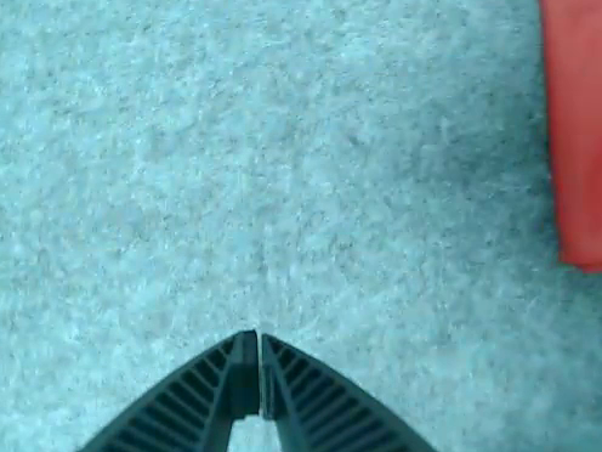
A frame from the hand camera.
How far does the surface at [44, 91] sit from the surface at [169, 338]?

15.4 cm.

How far away from the viewer does the surface at [125, 267] sit?

29.2 cm.

How far do you reckon the surface at [125, 267] is from the surface at [443, 265]?

16.6 cm.

Measure the straight-line distance from the surface at [529, 41] to the surface at [54, 120].

24.9 cm.

Tell me the distance from the viewpoint to the surface at [54, 120].

30.4 cm.

Depth reading at the surface at [63, 90]?

30.5 cm.

